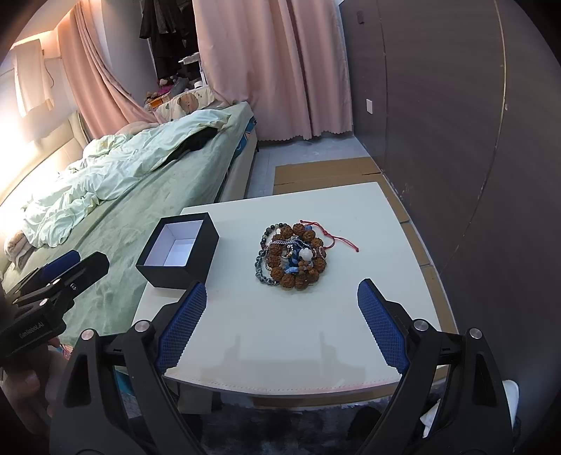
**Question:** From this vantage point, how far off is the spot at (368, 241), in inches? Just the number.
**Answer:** 12.5

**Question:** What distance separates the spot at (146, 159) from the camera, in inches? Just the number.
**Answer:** 28.1

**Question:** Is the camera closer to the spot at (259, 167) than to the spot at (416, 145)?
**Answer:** no

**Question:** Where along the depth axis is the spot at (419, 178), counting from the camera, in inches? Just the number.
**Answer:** 30.7

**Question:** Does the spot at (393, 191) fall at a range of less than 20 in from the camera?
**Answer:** no

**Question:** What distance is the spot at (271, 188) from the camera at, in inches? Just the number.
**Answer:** 51.6

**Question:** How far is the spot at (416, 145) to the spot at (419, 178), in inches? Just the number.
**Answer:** 5.7

